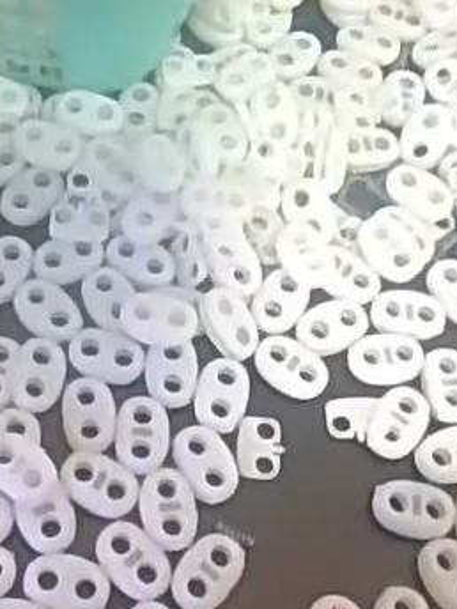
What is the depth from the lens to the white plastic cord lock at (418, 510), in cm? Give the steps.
Edge pixels: (371, 509), (455, 509)
Actual size across the line of sight ≈ 2.3 cm
Size in pixels = 455 - 371 = 84 px
Focal length ≈ 1010 px
Distance from the camera = focal length × actual size / size in pixels = 1010 × 2.3 / 84 = 27.7 cm
